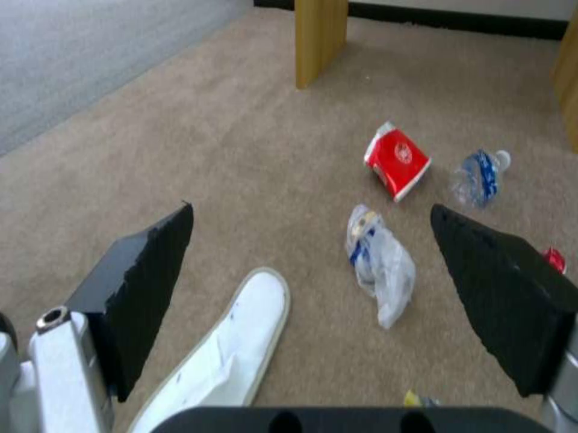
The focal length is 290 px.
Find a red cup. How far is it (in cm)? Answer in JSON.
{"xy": [397, 159], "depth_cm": 55.3}
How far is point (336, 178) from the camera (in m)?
0.600
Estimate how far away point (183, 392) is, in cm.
33.3
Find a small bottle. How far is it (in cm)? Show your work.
Location: (478, 177)
Opposite edges: (458, 166), (499, 184)
Size in pixels = √((499 - 458)² + (184 - 166)²) = 45 px
Real size ≈ 8.5 cm
Distance from the camera = focal length · real size / size in pixels = 290 · 8.5 / 45 = 54.8 cm
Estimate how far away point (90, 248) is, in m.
0.522
